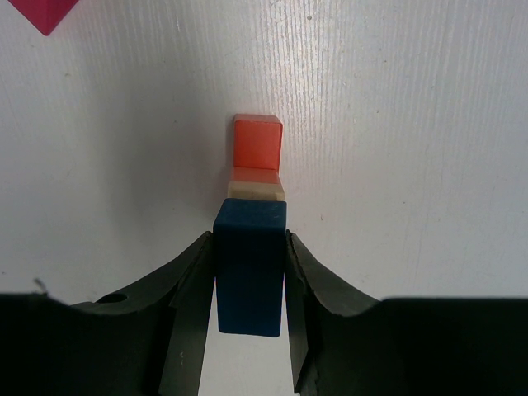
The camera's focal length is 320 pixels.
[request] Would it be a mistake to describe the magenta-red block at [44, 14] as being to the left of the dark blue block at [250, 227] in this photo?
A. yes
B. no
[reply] B
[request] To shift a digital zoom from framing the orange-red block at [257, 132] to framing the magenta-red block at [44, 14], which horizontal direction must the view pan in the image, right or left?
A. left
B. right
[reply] A
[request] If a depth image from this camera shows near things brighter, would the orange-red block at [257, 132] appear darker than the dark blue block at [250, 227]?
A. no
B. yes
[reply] B
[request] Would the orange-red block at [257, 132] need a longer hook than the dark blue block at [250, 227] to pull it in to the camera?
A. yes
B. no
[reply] A
